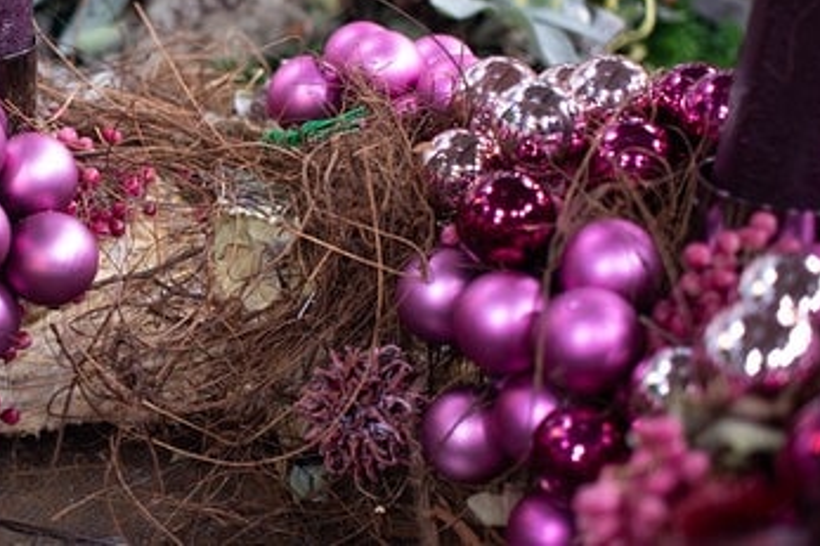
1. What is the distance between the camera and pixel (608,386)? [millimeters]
637 mm
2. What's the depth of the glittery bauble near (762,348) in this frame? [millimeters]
590 mm
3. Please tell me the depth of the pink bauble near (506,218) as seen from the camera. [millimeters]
671 mm
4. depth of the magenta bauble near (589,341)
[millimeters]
630 mm
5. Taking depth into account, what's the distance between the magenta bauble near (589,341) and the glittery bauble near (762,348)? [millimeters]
53 mm
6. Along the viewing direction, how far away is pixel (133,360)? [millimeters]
767 mm
